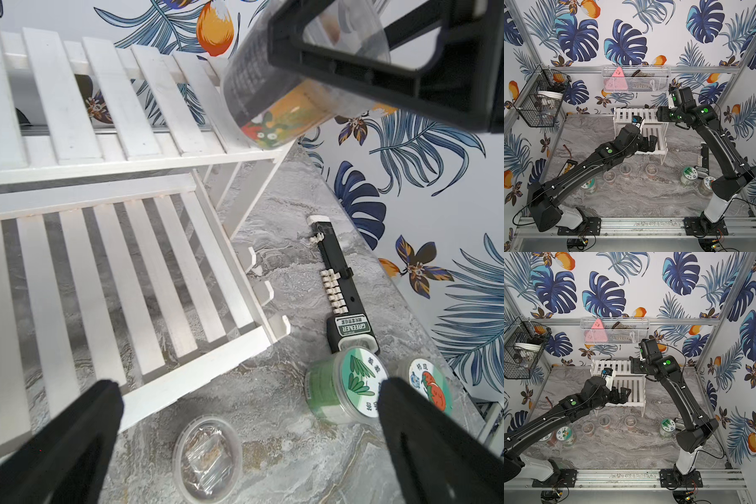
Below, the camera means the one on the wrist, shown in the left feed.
How far does the arm still need to advance before the fingertips are even with the seed container located at x=273, y=101?
11.5 cm
What's the left-right separation from the fingertips to the seed container located at x=273, y=101?
1.3 cm right
